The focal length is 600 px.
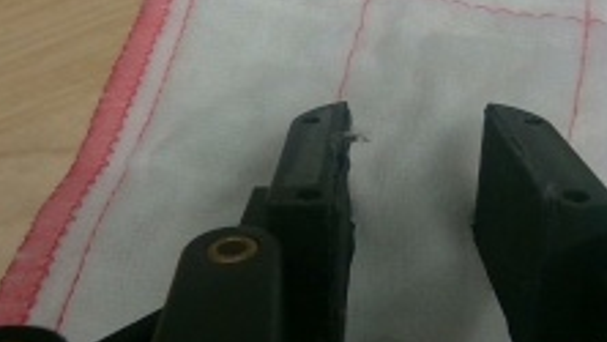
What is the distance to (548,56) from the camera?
121 mm

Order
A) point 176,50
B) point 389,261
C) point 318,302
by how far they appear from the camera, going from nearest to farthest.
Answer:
point 318,302
point 389,261
point 176,50

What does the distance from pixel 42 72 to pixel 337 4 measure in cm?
6.5

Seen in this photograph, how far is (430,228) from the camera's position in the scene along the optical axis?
0.362ft

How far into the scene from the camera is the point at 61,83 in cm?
12.8

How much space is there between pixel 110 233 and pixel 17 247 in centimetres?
1.7

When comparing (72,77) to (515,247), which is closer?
(515,247)

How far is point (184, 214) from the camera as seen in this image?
116 millimetres

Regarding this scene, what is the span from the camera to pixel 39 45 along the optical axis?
13.2cm

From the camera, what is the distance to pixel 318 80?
0.124 metres

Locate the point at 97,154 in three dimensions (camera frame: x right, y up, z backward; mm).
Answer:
(-40, 3, -122)

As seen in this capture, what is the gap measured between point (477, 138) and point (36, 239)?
0.086m

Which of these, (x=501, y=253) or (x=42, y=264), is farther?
(x=42, y=264)

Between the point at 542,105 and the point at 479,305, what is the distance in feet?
0.141

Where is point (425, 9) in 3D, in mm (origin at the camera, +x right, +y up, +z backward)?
(27, 36, -128)

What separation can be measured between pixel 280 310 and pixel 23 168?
0.264 feet

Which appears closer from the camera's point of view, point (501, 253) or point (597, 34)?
point (501, 253)

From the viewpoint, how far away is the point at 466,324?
0.340ft

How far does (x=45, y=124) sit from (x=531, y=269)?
99mm

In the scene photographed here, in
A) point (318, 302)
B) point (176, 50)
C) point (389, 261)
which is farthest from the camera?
point (176, 50)

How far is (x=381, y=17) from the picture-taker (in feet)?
0.420

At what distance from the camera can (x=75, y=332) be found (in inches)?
4.29

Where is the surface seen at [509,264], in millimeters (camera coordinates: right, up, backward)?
(28, -13, -80)
